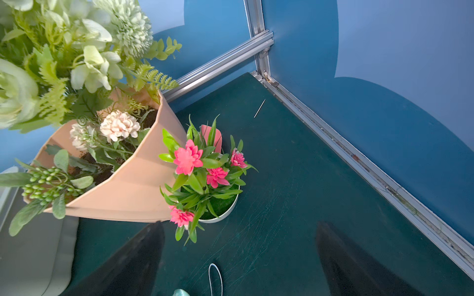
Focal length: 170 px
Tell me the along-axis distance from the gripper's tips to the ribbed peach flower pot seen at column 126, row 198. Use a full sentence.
To be level with the ribbed peach flower pot seen at column 126, row 198, the gripper must still advance 95 mm.

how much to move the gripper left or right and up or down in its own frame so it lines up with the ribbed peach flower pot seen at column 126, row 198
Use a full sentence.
The gripper should go 143 mm to the left and 68 mm down.

